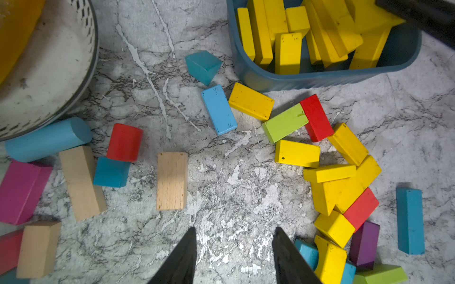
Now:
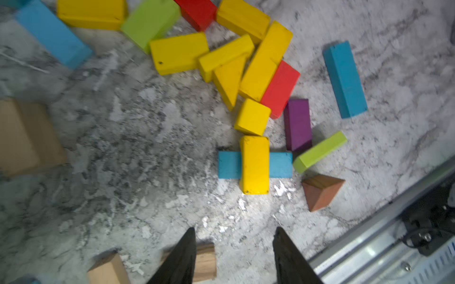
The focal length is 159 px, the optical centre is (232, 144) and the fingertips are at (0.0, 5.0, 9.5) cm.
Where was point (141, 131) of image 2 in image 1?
[246, 199]
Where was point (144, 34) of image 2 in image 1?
[279, 134]
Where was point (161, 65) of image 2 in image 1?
[282, 159]
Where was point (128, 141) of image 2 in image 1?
[233, 203]
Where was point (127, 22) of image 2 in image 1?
[270, 120]
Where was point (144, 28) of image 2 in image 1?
[280, 130]
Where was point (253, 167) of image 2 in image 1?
[329, 273]
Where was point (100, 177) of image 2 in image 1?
[202, 224]
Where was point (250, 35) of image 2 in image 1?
[353, 162]
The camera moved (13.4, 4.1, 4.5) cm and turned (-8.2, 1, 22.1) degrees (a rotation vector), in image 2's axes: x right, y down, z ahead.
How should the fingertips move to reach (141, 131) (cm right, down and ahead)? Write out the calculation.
In image 1: (246, 199)
Lens distortion: small
Without the rotation = (246, 199) rotated by (8.2, -1, -22.1) degrees = (258, 167)
Shift in x = 258 - 141 = 117 px
Pixels from centre = 258 - 232 = 26 px
Depth = (focal length * move right - pixels from centre * move ahead) / shift = (159 * 13.4 - 26 * 4.5) / 117 = (2130.6 - 117) / 117 = 2013.6 / 117 = 17.2 cm
Right of the camera = (x - centre x) * depth / focal length = (141 - 232) * 17.2 / 159 = -9.8 cm
Down from the camera = (y - centre y) * depth / focal length = (131 - 144) * 17.2 / 159 = -1.4 cm
From the fingertips = (right, down, depth) - fingertips = (-9.8, -1.4, 17.2) - (0.0, 5.0, 9.5) = (-9.8, -6.4, 7.7) cm
Between the fingers? no
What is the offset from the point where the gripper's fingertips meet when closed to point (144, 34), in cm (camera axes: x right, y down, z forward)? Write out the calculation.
In image 1: (279, 134)
Lens distortion: small
Without the rotation = (279, 134) rotated by (8.2, -1, -22.1) degrees = (266, 94)
Shift in x = 266 - 144 = 122 px
Pixels from centre = 266 - 232 = 34 px
Depth = (focal length * move right - pixels from centre * move ahead) / shift = (159 * 13.4 - 34 * 4.5) / 122 = (2130.6 - 153) / 122 = 1977.6 / 122 = 16.2 cm
Right of the camera ~ -9.0 cm
Down from the camera ~ -10.5 cm
From the fingertips = (right, down, depth) - fingertips = (-9.0, -10.5, 16.2) - (0.0, 5.0, 9.5) = (-9.0, -15.5, 6.7) cm
Between the fingers? no
